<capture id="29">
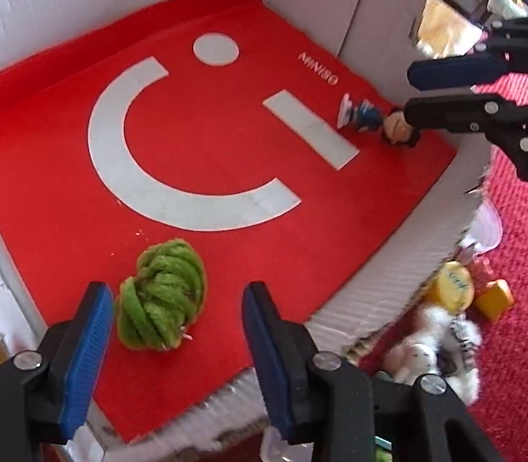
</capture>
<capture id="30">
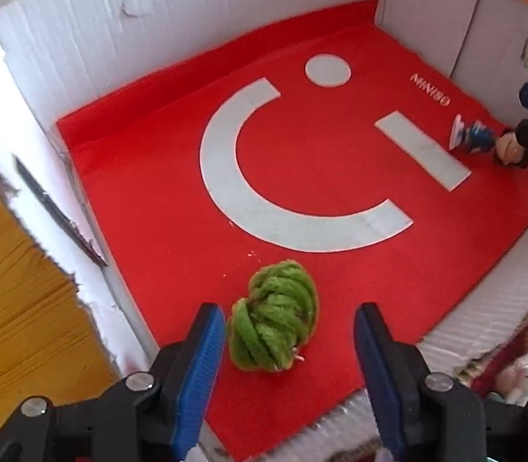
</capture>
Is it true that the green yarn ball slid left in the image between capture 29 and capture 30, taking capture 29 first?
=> no
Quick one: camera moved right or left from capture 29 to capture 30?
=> left
